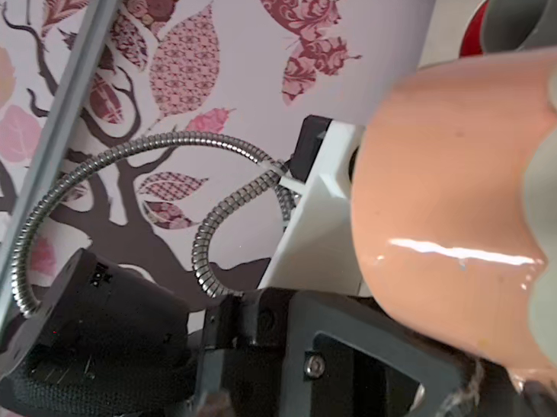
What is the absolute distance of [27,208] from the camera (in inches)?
28.00

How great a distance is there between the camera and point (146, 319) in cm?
26.1

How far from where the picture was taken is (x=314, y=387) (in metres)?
0.191

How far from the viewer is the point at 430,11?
2.617 ft

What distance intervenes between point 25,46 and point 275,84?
1.056 ft

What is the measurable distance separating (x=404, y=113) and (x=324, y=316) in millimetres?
81

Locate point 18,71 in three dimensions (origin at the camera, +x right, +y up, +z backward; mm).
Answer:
(-322, 169, -706)

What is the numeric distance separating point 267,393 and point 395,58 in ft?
2.249

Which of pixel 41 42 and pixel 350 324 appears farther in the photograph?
pixel 41 42

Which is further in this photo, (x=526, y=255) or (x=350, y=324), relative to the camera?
(x=350, y=324)

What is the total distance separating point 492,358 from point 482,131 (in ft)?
0.178

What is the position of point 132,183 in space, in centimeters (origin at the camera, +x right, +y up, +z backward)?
(-19.2, 3.8, -75.2)

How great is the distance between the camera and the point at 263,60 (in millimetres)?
762

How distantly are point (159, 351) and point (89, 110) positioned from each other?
1.783ft

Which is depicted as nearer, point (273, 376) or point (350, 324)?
point (350, 324)

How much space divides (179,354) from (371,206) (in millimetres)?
153

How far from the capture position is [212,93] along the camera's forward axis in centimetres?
75.7

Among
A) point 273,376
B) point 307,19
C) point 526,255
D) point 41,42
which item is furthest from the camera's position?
point 307,19

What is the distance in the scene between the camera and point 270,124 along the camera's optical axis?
775 mm

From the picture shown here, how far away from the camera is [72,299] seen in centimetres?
25.0

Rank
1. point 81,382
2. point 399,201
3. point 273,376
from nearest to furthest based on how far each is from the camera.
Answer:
1. point 399,201
2. point 273,376
3. point 81,382

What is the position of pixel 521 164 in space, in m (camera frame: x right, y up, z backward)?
(0.054, 0.009, -0.105)

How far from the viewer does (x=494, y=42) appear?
36.3cm
